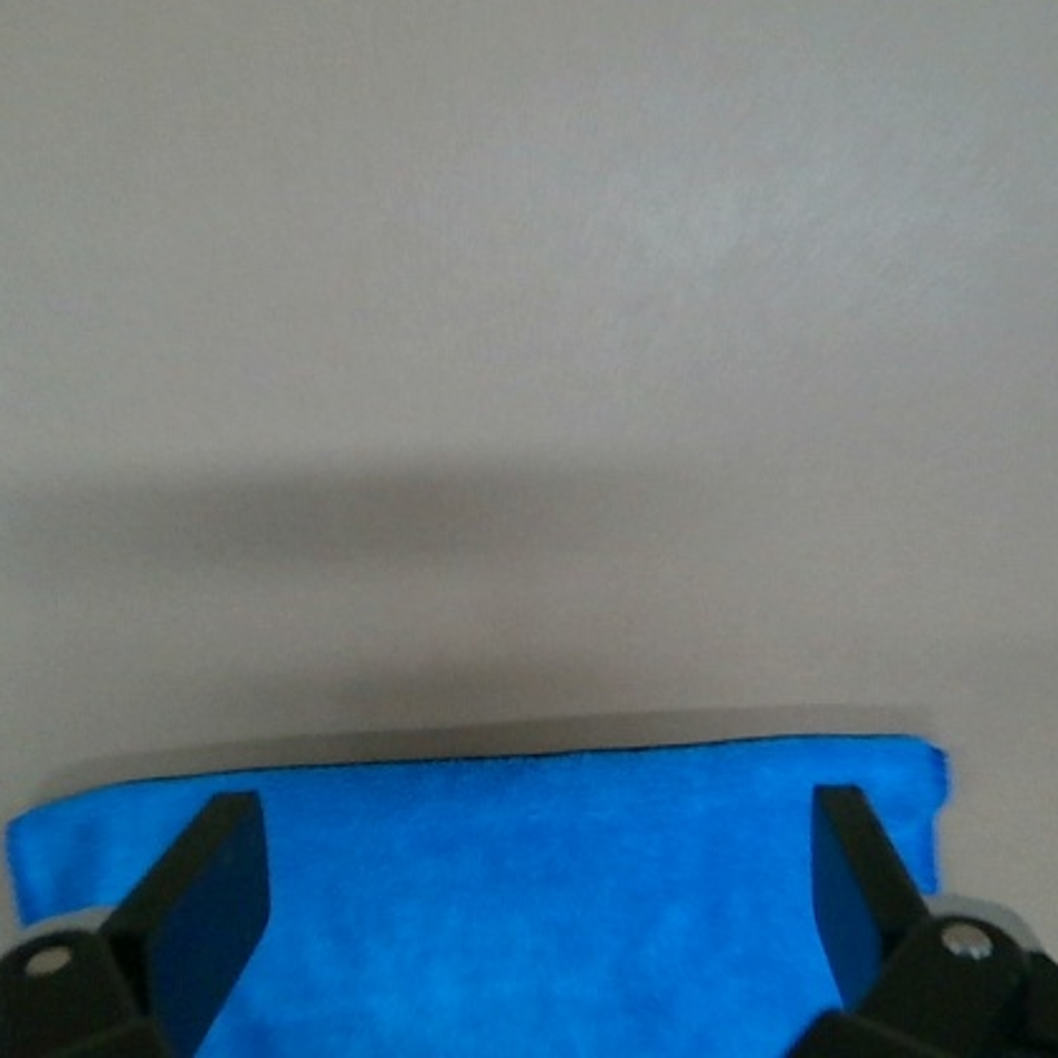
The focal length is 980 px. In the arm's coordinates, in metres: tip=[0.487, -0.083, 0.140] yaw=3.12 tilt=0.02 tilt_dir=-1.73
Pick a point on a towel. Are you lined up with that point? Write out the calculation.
Towel: at (550, 816)
Spot straight below the gripper: (563, 600)
Offset right in the picture ≈ -0.006 m
Offset up in the picture ≈ -0.069 m
Picture right, in the arm's axes = (cos(yaw), sin(yaw)) = (cos(3.12), sin(3.12)) = (-1.000, 0.022)
Picture up, in the arm's axes = (-sin(yaw), cos(yaw)) = (-0.022, -1.000)
Move = offset right * picture right + offset up * picture up = -0.006 * (-1.000, 0.022) + (-0.069) * (-0.022, -1.000) = (0.008, 0.069) m
Target = tip + move = (0.487, -0.083) + (0.008, 0.069) = (0.495, -0.014) m
Length of the move = sqrt(0.008^2 + 0.069^2) = 0.069 m
Lined up (within 0.02 m)? 0.069 >= 0.02, so no
